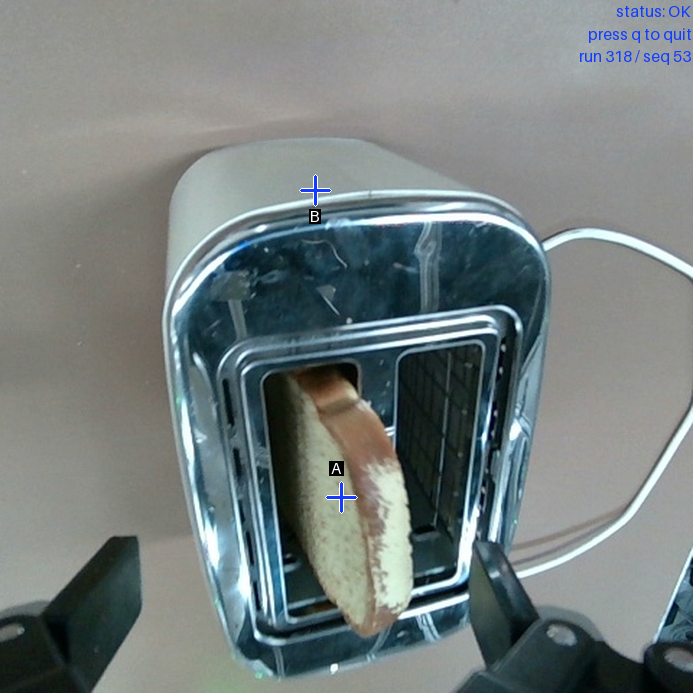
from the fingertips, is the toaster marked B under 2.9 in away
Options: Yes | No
No
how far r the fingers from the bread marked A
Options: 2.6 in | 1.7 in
1.7 in
